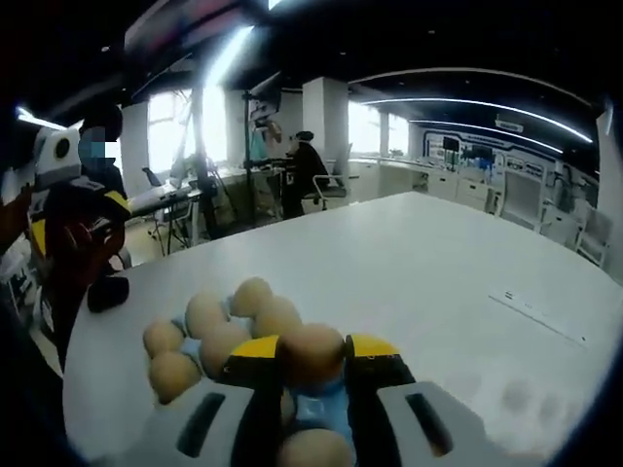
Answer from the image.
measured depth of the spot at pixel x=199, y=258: 33.2 centimeters
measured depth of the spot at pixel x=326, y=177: 185.9 centimeters
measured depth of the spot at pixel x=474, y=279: 24.9 centimeters
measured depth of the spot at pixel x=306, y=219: 51.1 centimeters
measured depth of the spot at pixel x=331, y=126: 369.3 centimeters
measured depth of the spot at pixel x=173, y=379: 8.3 centimeters
